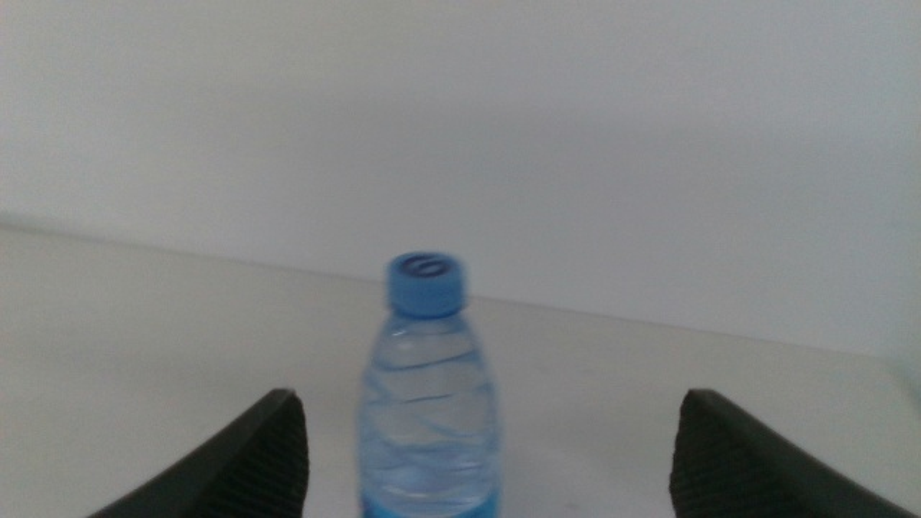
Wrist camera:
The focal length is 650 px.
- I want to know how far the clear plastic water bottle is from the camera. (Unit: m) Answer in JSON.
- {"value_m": 0.246}
